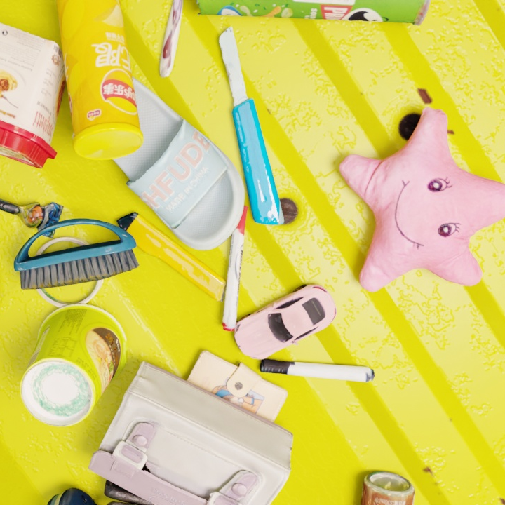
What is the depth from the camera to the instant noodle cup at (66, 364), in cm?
72.1
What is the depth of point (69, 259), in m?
0.70
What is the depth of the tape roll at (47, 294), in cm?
76.9
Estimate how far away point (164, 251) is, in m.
0.74
